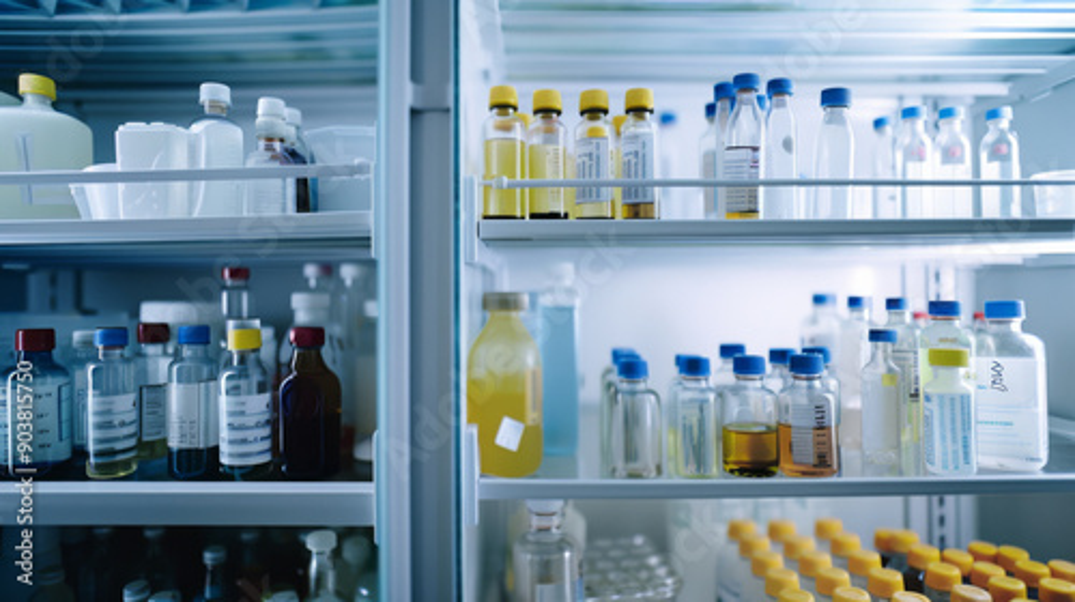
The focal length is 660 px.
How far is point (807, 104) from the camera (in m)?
0.758
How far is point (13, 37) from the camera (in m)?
0.653
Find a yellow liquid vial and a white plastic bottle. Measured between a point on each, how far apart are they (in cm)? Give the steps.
Yellow liquid vial: at (506, 392), depth ≈ 59.5 cm
White plastic bottle: at (1011, 394), depth ≈ 56.3 cm
Offset across the image ≈ 43.2 cm
Depth offset = 59.5 - 56.3 = 3.2 cm
Distance = √(offset across the image² + depth offset²) = √(43.2² + 3.2²) = 43.3 cm
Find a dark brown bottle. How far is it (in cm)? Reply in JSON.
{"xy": [310, 411], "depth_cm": 58.1}
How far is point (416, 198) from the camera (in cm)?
49.7
